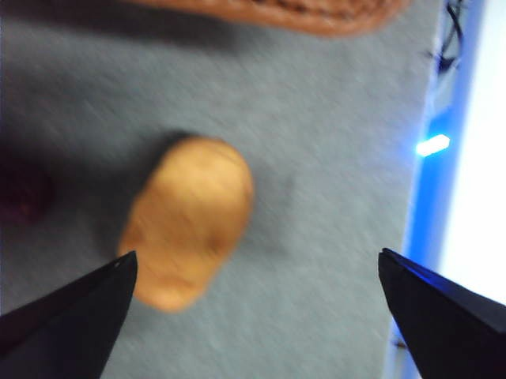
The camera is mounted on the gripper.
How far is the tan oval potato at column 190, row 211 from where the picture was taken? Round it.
Its depth is about 18 cm.
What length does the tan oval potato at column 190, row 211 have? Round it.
Roughly 9 cm at its longest.
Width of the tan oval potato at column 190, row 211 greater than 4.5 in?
No
